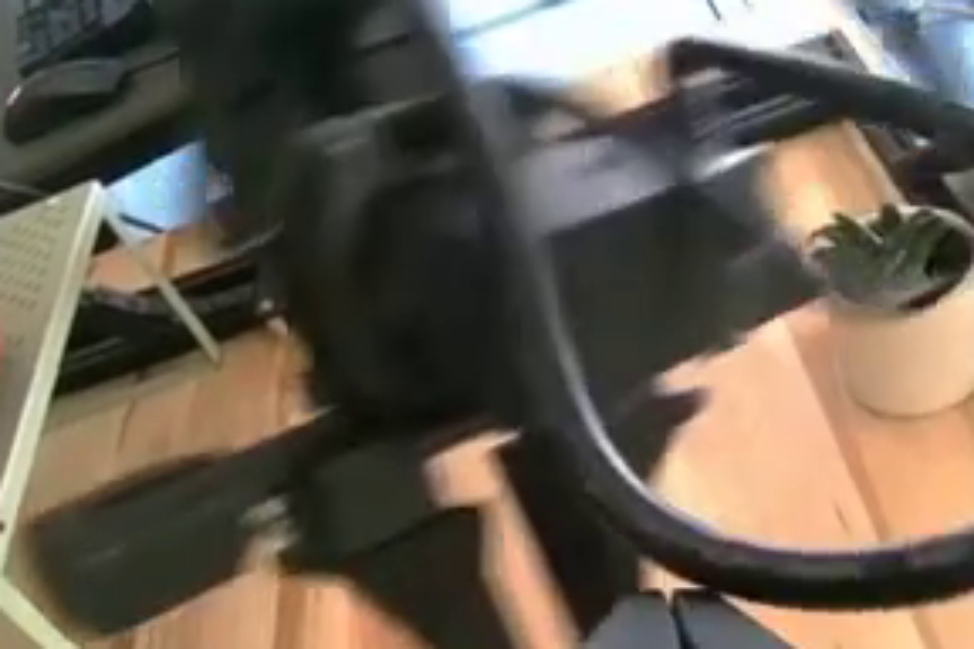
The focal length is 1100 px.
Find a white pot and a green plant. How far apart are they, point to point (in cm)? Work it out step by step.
White pot: pixel (908, 353), depth ~ 51.8 cm
Green plant: pixel (891, 258), depth ~ 51.7 cm
Difference across the image ~ 4.5 cm
Depth difference = 51.8 - 51.7 = 0.1 cm
Total distance = sqrt(difference across the image**2 + depth difference**2) = sqrt(4.5**2 + 0.1**2) = 4.5 cm
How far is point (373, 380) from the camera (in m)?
0.21
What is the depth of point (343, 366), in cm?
21.7
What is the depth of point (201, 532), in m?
0.19
